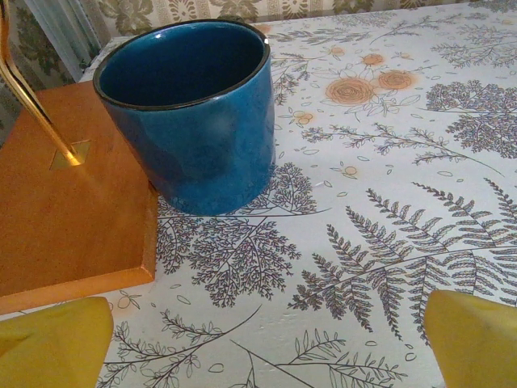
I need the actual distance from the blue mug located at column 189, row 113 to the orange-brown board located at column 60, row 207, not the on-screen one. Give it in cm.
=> 12.6cm
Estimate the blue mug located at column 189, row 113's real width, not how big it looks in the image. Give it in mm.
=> 81mm
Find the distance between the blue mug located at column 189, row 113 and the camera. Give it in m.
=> 0.136m
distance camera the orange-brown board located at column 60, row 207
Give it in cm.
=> 20.1cm
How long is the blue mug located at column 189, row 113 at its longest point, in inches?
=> 4.5in
